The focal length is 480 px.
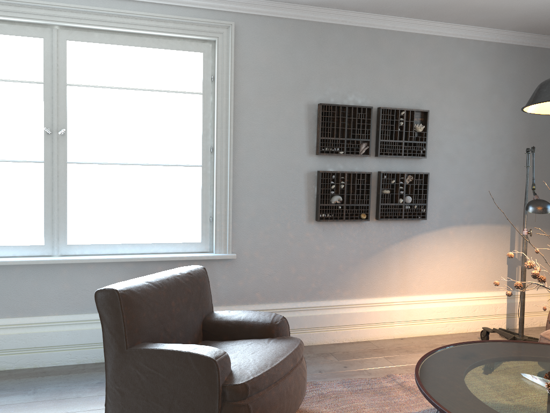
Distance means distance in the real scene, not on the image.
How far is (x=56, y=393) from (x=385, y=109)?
10.5ft

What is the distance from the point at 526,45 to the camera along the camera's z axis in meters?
4.44

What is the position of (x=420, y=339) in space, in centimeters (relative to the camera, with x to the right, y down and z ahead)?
(127, 118, 415)

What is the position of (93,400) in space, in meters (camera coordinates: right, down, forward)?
(-1.10, 1.19, 2.88)

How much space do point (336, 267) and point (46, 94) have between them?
8.49 feet

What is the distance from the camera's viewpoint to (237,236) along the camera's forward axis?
12.4 ft

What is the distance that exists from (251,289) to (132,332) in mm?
1523

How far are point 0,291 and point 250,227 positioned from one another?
1.84 meters

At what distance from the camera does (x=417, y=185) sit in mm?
4125

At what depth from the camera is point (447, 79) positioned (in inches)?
166

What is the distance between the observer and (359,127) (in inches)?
156

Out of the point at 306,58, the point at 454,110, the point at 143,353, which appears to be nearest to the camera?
the point at 143,353

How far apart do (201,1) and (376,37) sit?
148cm

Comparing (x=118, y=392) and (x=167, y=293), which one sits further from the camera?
(x=167, y=293)

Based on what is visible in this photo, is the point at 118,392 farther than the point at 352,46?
No

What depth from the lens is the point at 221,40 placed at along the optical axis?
3654mm

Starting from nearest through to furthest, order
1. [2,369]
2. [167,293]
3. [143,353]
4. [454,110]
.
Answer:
[143,353], [167,293], [2,369], [454,110]

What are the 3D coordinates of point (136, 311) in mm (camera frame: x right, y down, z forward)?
(-706, 549, 2431)

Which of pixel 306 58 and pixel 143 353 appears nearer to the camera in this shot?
pixel 143 353

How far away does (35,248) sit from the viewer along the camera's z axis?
134 inches

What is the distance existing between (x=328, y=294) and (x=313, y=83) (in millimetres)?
1757

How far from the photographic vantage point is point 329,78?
155 inches

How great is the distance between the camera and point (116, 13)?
3423mm
